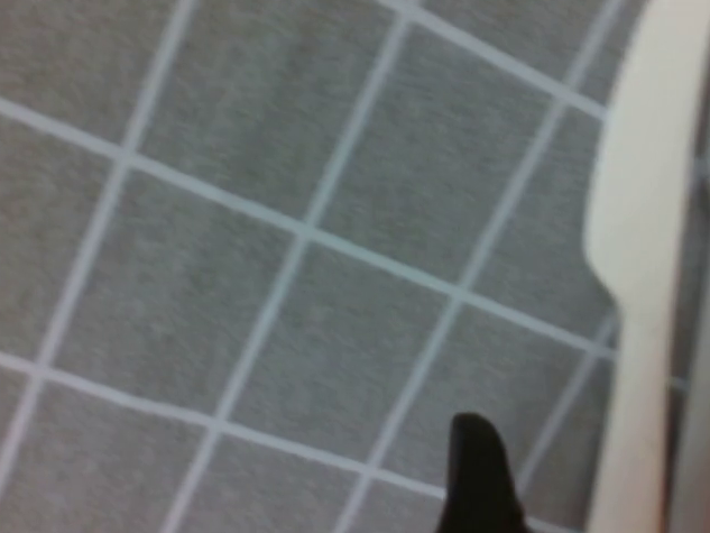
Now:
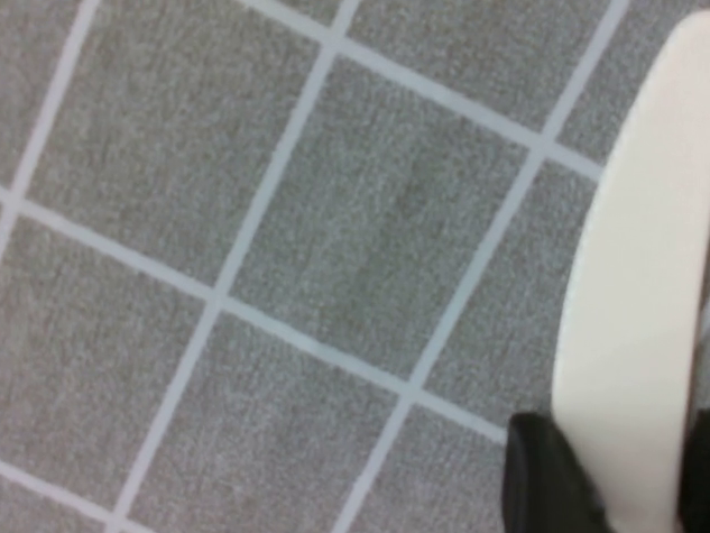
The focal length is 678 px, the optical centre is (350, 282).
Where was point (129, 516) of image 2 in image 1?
[53, 365]
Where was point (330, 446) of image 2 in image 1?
[239, 283]
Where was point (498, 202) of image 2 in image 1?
[372, 59]
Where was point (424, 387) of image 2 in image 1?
[317, 226]
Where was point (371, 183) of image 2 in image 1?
[263, 43]
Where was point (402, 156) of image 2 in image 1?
[289, 18]
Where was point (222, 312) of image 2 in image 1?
[131, 169]
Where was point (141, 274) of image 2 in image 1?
[50, 136]
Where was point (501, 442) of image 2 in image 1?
[384, 266]
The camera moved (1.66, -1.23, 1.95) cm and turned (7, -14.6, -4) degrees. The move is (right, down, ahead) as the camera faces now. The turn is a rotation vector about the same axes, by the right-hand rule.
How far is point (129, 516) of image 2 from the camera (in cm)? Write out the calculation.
In image 1: (53, 365)
Lens distortion: small
Corrected for the turn = (53, 365) rotated by (-7, 14.6, 4) degrees = (231, 427)
Disparity in x = 231 - 129 = 102 px
Pixels from centre = 231 - 350 = -119 px
Depth = (focal length · move right - pixels from centre · move ahead) / disparity = (678 · 1.66 - (-119) · 1.95) / 102 = (1125.48 - (-232.05)) / 102 = 1357.53 / 102 = 13.3 cm
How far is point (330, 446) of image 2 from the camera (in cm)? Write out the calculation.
In image 1: (239, 283)
Lens distortion: small
Corrected for the turn = (239, 283) rotated by (-7, 14.6, 4) degrees = (410, 365)
Disparity in y = 365 - 446 = -81 px
Pixels from centre = 365 - 282 = 83 px
Depth = (focal length · move down - pixels from centre · move ahead) / disparity = (678 · (-1.23) - 83 · 1.95) / (-81) = (-833.94 - 161.85) / (-81) = -995.79 / (-81) = 12.3 cm
